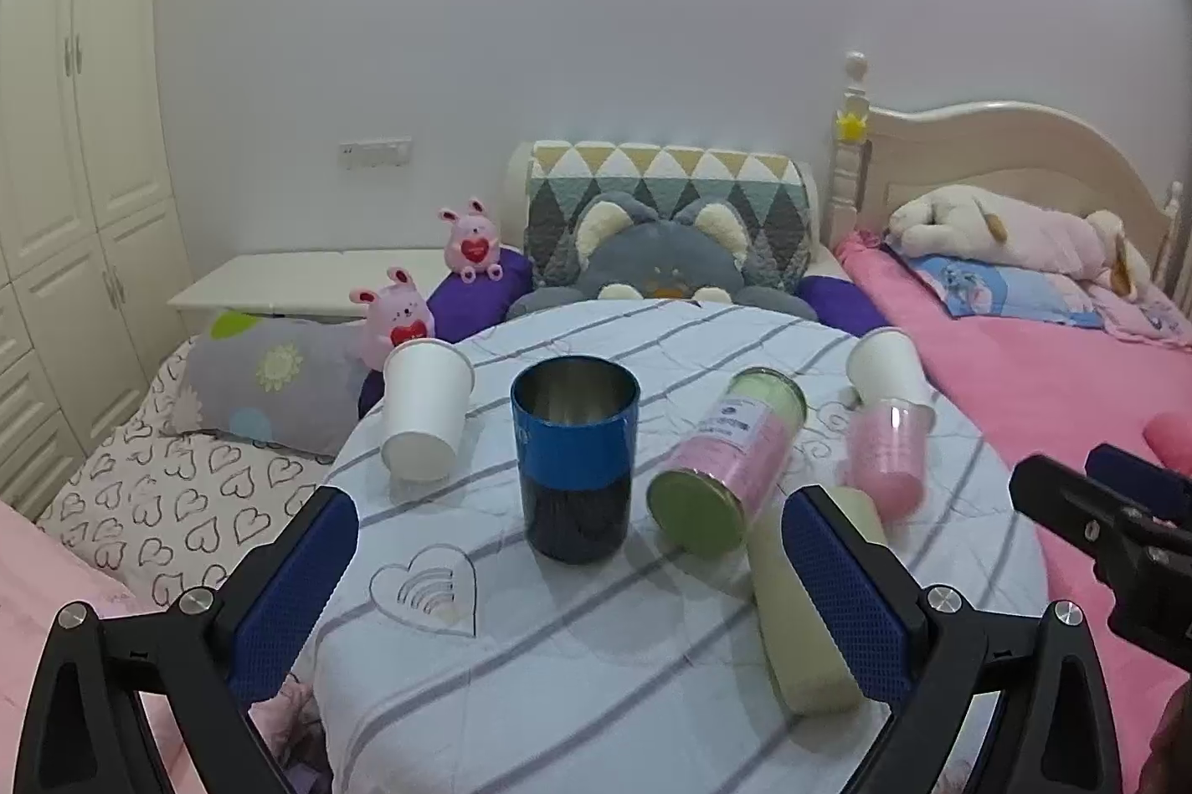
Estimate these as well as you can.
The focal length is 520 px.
[request] To put the white paper cup at pixel (x=431, y=378) on the opposite side of the pink cup at pixel (x=886, y=435) in the camera's view, should it be moved right or left?
[reply] Right.
[request] With columns numbered from the left edge, is the column shift that would bring the pink cup at pixel (x=886, y=435) to the centre negative or positive?
[reply] Negative.
